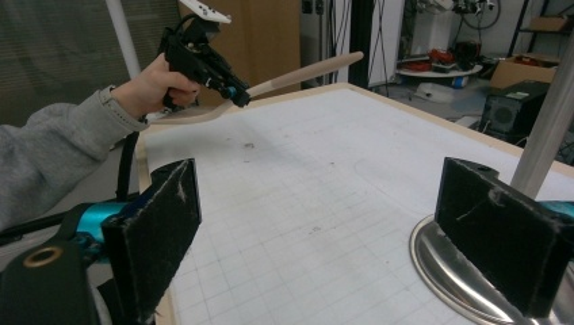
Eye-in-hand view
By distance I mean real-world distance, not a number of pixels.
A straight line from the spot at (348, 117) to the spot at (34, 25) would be two hundred thirty-eight centimetres long.
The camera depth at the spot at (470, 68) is two hundred ninety-three centimetres.
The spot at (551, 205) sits seven centimetres from the camera.
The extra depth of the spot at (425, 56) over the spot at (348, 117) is two hundred forty-eight centimetres.
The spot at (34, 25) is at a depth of one hundred ninety-four centimetres.
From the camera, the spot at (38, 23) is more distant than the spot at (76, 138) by one hundred fifty-four centimetres.
